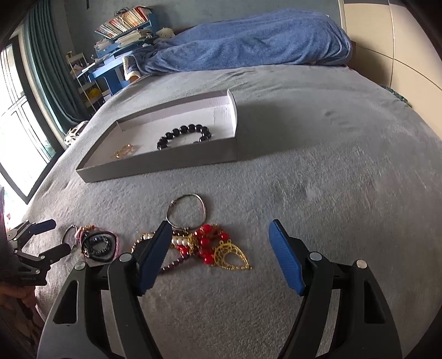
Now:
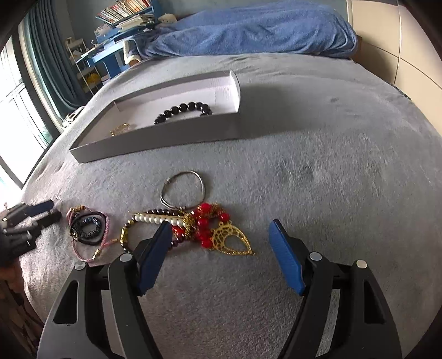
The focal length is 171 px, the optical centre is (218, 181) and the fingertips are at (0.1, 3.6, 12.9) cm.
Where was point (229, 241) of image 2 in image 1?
[229, 258]
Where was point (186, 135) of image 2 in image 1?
[188, 159]
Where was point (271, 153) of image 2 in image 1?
[267, 174]
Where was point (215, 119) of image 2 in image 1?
[214, 144]
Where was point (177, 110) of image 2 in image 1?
[178, 132]
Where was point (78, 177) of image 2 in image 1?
[85, 197]
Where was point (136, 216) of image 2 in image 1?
[144, 236]
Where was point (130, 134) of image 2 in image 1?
[134, 158]
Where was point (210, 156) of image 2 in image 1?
[210, 179]
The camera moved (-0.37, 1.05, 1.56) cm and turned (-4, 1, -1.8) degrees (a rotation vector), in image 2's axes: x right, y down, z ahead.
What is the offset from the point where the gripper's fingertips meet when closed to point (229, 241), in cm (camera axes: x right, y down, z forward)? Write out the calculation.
Match in image 1: (229, 258)
Lens distortion: small
With the camera's turn undone = (229, 258) rotated by (4, -1, 1.8) degrees = (224, 244)
Disparity in x = 224 - 229 = -5 px, too small to triangulate
Depth: about 12.3 cm
Right of the camera: about 0.8 cm
Down from the camera: about 4.5 cm
From the fingertips = (right, down, depth) - fingertips = (0.8, 4.5, 12.3) - (0.1, 3.6, 12.9) = (0.7, 0.9, -0.6) cm
Between the fingers? yes
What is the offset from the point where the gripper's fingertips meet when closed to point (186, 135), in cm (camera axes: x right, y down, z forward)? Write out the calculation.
Match in image 1: (188, 159)
Lens distortion: too large to triangulate
Depth: about 19.4 cm
Right of the camera: about -3.8 cm
Down from the camera: about -5.5 cm
From the fingertips = (right, down, depth) - fingertips = (-3.8, -5.5, 19.4) - (0.1, 3.6, 12.9) = (-3.9, -9.1, 6.5) cm
Between the fingers? no
